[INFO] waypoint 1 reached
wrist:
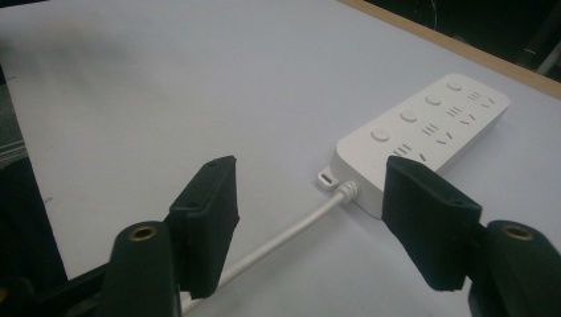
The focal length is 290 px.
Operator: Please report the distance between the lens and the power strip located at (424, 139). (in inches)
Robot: About 9.2 inches.
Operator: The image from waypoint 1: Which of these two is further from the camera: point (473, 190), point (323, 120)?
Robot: Point (323, 120).
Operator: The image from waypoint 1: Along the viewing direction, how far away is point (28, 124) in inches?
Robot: About 10.2 inches.
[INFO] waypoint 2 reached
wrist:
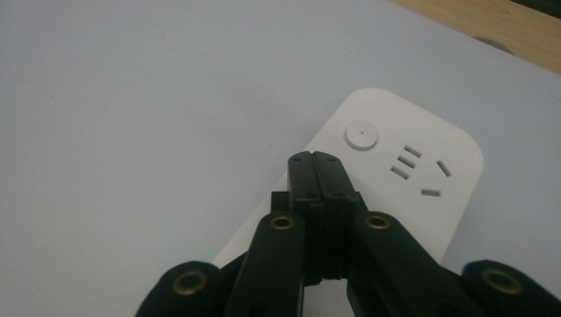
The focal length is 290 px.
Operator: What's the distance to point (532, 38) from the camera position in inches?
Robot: About 9.0 inches.
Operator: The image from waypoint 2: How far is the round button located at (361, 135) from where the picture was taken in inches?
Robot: About 5.0 inches.
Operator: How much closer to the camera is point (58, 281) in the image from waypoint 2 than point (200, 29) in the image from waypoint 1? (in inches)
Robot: 11.2 inches.
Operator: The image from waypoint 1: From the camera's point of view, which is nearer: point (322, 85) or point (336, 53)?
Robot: Point (322, 85).
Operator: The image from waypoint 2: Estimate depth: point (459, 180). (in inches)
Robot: About 4.7 inches.
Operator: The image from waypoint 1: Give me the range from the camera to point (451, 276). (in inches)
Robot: About 2.9 inches.
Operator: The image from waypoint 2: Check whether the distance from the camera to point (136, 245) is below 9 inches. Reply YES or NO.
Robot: YES.
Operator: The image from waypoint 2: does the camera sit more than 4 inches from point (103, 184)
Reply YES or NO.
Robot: YES.
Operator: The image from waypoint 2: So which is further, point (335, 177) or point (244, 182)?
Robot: Point (244, 182).
